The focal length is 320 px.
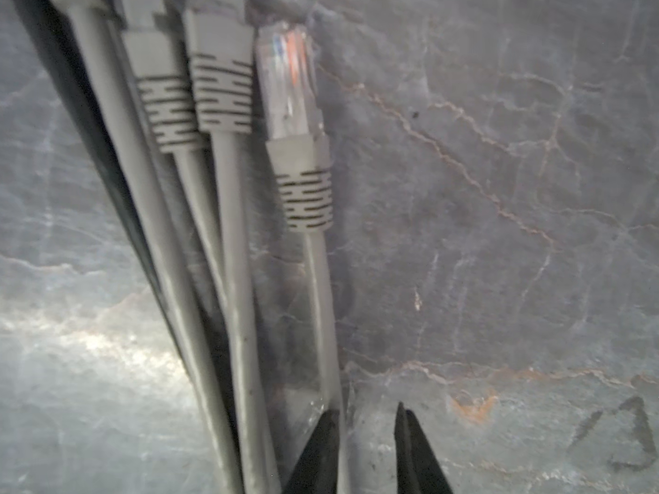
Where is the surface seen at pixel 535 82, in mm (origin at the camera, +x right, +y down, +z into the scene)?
(59, -44, 84)

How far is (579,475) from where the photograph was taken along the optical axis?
123 mm

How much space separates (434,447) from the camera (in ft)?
0.374

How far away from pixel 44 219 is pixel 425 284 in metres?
0.104

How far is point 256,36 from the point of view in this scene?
7.9 cm

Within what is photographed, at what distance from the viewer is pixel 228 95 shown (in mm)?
74

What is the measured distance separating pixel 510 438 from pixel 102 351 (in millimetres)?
142

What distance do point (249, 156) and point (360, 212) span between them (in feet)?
0.108

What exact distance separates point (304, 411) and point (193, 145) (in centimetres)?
8.2

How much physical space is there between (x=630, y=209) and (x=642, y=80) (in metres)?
0.038

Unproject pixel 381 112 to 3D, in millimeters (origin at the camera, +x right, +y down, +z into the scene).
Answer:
(15, -34, 85)

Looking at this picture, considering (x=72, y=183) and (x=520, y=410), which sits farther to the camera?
(x=520, y=410)

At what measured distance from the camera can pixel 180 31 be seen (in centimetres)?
7.3

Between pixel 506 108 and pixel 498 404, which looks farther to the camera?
pixel 498 404

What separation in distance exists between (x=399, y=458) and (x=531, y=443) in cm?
7.9

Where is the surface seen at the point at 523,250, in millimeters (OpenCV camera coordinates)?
(64, 1, 97)

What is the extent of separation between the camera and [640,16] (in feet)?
0.264

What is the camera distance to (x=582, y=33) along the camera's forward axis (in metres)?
0.081

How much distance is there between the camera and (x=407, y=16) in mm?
80

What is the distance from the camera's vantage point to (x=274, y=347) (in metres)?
0.100
